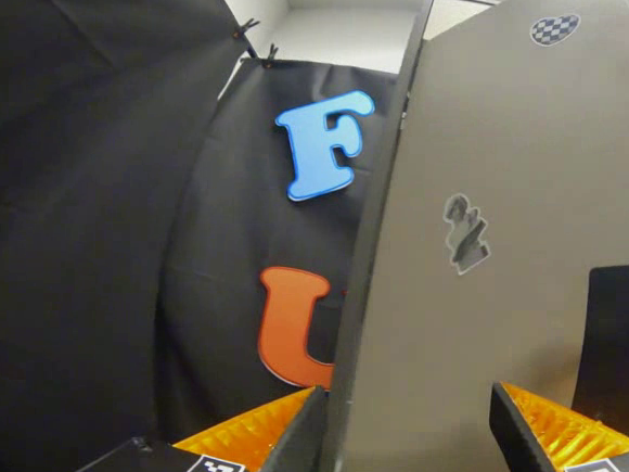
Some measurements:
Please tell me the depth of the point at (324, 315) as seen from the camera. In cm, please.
82.8 centimeters
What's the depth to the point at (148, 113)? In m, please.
0.683 meters
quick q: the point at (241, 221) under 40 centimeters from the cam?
no
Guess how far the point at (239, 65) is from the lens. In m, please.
1.022 meters
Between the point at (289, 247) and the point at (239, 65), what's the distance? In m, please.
0.718 meters
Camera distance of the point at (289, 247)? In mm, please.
865 millimeters
